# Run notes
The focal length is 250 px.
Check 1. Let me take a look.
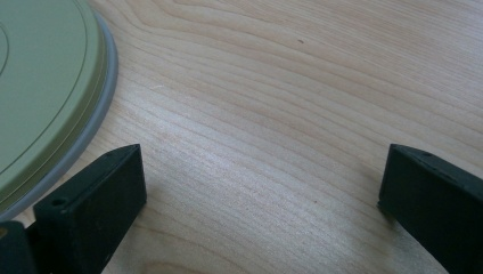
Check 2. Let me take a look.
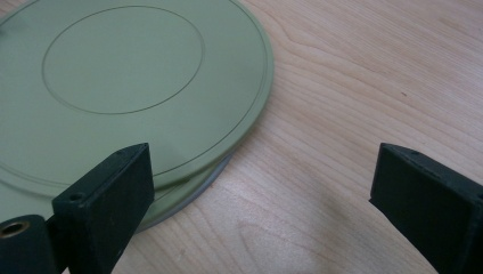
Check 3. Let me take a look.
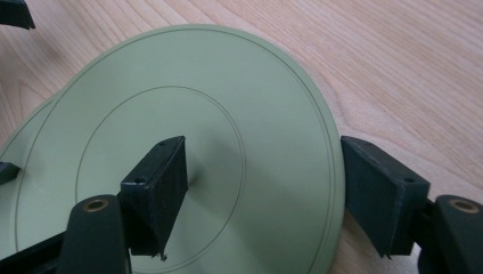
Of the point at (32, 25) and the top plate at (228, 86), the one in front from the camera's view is the top plate at (228, 86).
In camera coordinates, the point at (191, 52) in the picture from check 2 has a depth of 12.7 cm.
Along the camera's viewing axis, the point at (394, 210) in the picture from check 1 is 7.9 cm out.
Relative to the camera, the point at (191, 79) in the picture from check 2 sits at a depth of 12.4 cm.
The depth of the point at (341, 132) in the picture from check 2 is 13.7 cm.
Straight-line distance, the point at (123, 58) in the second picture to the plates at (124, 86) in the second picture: 2.0 cm.
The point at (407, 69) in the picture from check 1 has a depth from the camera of 12.5 cm.
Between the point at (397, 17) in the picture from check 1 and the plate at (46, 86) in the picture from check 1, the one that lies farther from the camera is the point at (397, 17) in the picture from check 1.
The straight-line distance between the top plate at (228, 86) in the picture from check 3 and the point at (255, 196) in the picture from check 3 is 4.5 cm.
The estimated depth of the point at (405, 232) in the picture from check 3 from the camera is 6.5 cm.
